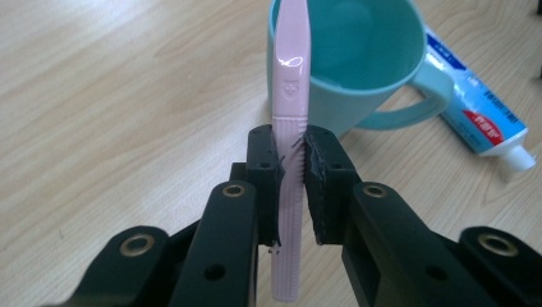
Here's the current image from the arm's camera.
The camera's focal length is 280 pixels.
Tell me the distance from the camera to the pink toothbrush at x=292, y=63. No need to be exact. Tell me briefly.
Estimated at 9 cm.
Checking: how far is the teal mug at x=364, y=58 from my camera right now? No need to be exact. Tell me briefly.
Roughly 21 cm from the viewpoint.
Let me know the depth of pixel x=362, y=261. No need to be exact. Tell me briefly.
Close to 7 cm.
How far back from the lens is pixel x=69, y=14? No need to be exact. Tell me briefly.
Roughly 25 cm.
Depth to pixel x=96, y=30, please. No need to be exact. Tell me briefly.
25 cm, roughly.
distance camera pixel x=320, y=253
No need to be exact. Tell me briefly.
Estimated at 21 cm.
